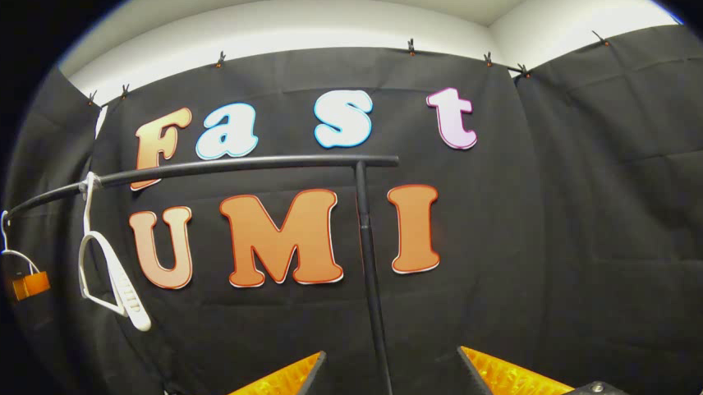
> 60 centimetres: is point (364,127) farther than that from the camera?
[1] No
[2] Yes
[2]
> Measure the straight-line distance from point (212,192) to point (337,342).
[1] 72 centimetres
[2] 35 centimetres
[1]
> Which has the larger depth value, point (212,192) or point (295,60)?
[1] point (295,60)
[2] point (212,192)
[1]
